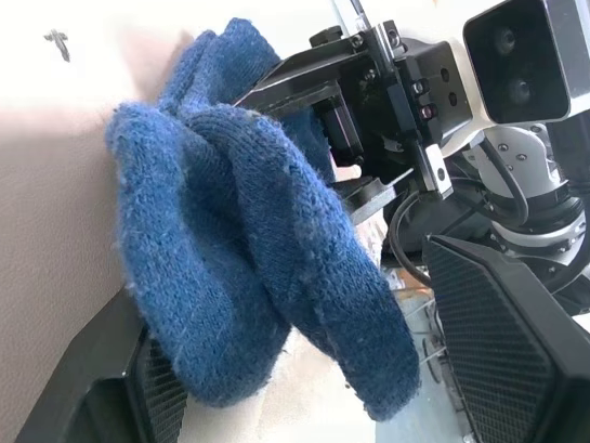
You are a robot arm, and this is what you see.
which one is more distant the point at (310, 86) or the point at (490, 394) point at (310, 86)
What is the direct line distance between the point at (401, 116) and the point at (141, 256) (centimeters)? A rough figure will do. 11
Which of the point at (259, 418) and the point at (141, 256) is at the greater distance from the camera? point at (259, 418)
At what distance from the camera does the point at (276, 194) appear (centimeters)? A rough figure will do. 9
Quick one: depth of the point at (401, 116) (centimeters)? A rough figure will do. 16
